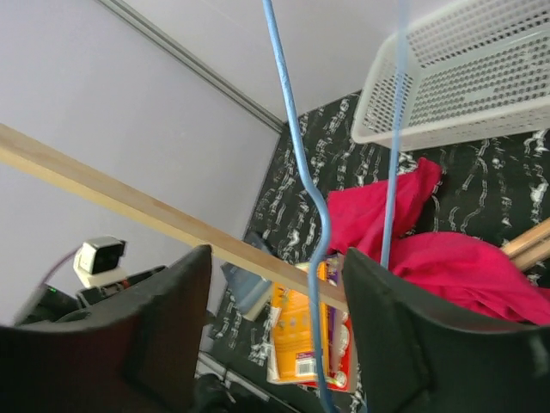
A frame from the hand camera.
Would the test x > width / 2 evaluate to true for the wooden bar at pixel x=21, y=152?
no
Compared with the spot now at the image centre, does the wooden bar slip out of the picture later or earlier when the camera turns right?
earlier
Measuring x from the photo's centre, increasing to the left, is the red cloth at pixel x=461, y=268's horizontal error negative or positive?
negative
